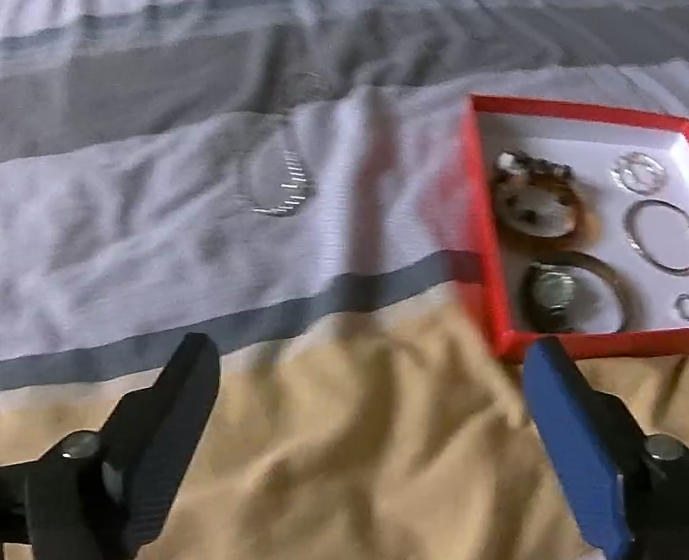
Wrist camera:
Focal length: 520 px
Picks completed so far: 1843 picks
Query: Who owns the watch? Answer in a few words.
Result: Can't tell from the photo.
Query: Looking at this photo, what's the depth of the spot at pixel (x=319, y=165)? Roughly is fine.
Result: 0.37 m.
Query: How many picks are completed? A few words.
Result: 1843 picks
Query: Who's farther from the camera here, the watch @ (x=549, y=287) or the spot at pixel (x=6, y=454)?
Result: I think the watch @ (x=549, y=287).
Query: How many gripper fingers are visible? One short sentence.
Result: There are two gripper fingers visible.
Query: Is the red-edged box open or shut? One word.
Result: Open
